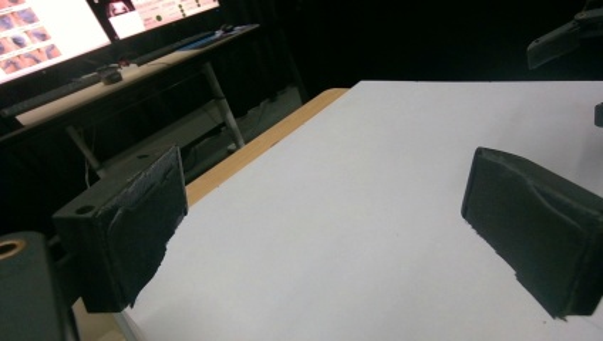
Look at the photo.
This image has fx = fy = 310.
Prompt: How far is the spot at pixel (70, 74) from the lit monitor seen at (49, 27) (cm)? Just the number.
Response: 19.3

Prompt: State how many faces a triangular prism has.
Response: A triangular prism has five faces.

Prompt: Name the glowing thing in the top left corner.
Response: A lit screen.

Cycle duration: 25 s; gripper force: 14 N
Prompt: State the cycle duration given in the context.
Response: 25 s

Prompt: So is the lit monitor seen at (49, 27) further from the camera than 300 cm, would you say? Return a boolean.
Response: False

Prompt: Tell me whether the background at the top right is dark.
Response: Yes, it is dark.

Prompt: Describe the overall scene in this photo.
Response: Two dark gripper fingers reach in from the left and right over a plain white surface with a wooden edge. Behind it, to the upper left, is a desk with a lit screen, and the rest of the background is very dark.

